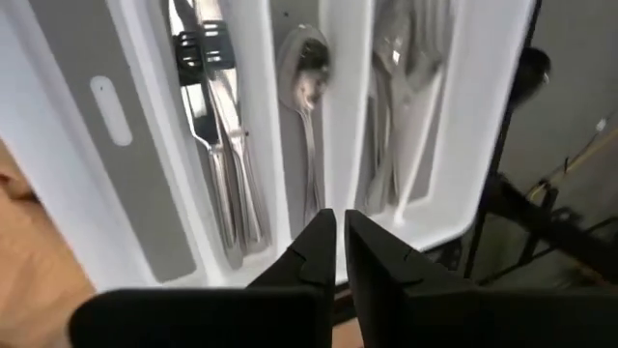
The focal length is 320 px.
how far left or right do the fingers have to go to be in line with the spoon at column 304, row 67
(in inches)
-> Left: 0.5 in
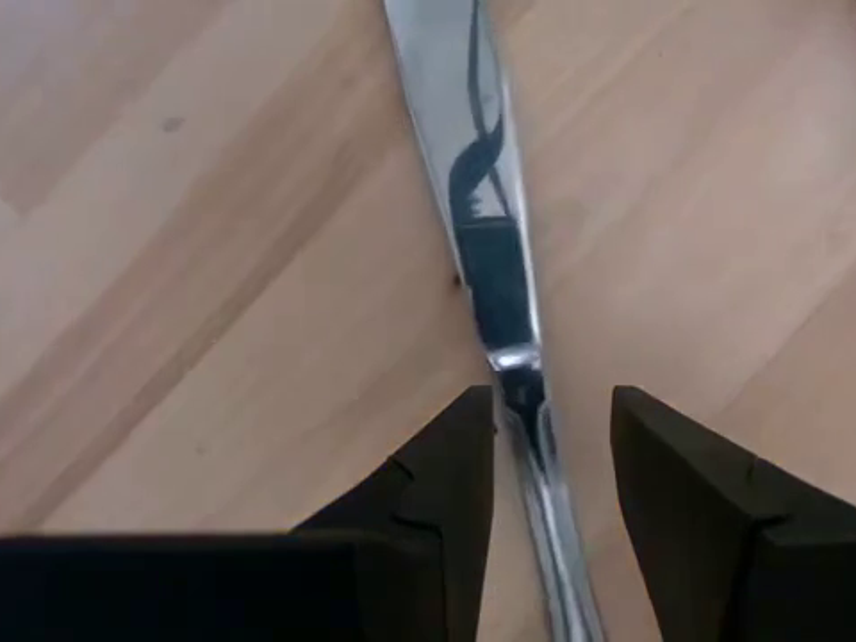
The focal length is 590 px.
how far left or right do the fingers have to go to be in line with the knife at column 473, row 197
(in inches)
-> Left: 0.6 in
